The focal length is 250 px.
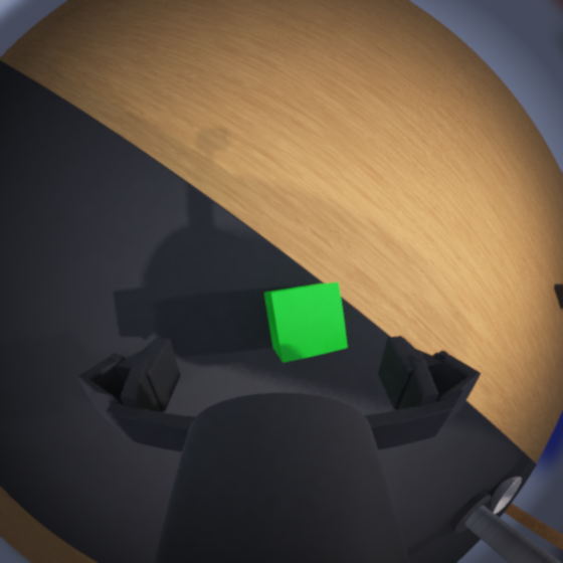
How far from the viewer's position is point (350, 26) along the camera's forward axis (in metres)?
1.178

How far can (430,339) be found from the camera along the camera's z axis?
1.127 m

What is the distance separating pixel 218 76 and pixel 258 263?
4.575 ft

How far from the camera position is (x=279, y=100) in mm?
1040

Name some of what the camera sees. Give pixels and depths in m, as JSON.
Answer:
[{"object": "block", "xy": [306, 321], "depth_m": 0.136}]

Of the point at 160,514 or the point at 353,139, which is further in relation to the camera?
the point at 353,139

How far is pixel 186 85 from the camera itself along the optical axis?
961 mm

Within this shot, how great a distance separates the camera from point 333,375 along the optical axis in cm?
17.8

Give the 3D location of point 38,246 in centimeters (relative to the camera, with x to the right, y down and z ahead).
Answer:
(-20.8, -3.0, 14.0)

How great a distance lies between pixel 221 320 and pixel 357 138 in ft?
4.210

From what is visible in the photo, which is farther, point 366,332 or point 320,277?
point 320,277

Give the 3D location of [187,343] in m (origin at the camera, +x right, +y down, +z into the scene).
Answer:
(-0.065, 0.043, 0.162)

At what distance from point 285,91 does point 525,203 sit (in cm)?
224.4

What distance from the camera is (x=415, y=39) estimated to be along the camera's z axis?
1315mm

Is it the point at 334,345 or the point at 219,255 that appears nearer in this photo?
the point at 334,345

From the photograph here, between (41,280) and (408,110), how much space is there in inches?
71.80

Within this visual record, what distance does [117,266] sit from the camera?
0.507 feet

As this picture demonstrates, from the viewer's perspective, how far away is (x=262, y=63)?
3.399ft
